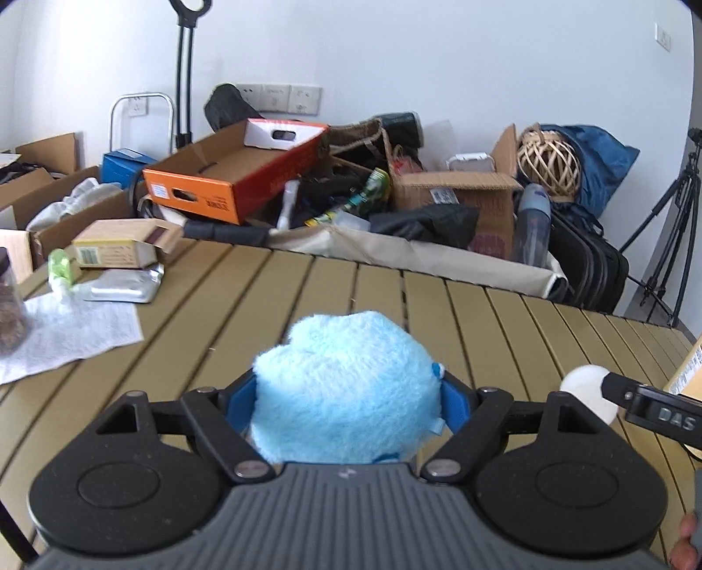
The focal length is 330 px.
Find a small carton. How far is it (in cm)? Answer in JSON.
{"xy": [123, 246], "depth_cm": 33.6}
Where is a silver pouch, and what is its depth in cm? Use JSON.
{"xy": [127, 285], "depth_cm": 31.6}
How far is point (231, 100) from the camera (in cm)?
74.7
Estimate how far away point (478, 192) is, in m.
0.539
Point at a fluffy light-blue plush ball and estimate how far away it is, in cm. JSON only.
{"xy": [342, 377], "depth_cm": 11.4}
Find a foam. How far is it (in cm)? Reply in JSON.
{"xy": [584, 382], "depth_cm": 21.9}
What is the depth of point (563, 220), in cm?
55.8
